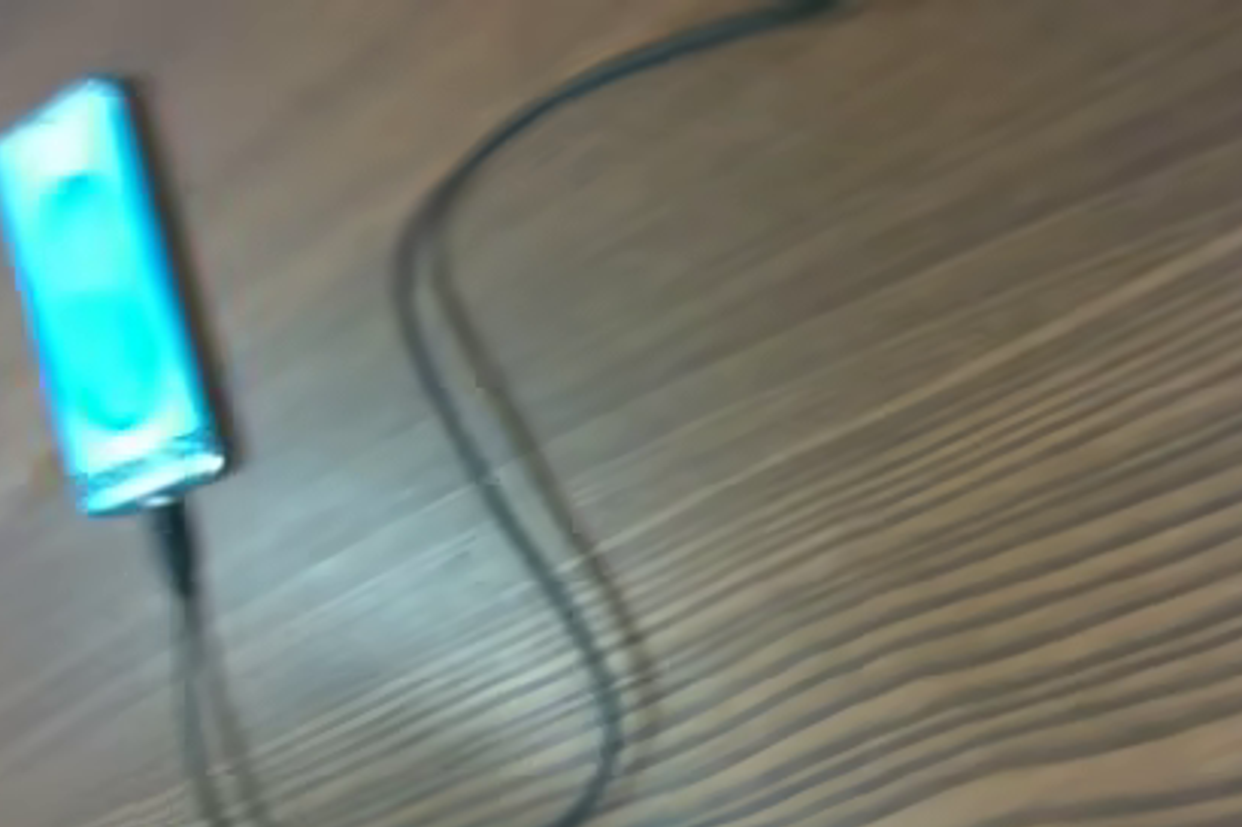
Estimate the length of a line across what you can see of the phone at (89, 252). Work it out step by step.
Real size ≈ 15.5 cm
Edges: (48, 102), (157, 502)
Apparent size = √((157 − 48)² + (502 − 102)²) = 415 px
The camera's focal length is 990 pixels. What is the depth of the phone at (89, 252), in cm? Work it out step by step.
Distance = focal length × real size ÷ apparent size = 990 × 15.5 ÷ 415 = 37.0 cm
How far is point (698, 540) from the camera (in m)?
0.28
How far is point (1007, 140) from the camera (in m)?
0.25
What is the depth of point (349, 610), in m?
0.33
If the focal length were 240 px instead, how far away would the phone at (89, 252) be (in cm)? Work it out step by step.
Distance = focal length × real size ÷ apparent size = 240 × 15.5 ÷ 415 = 9.0 cm
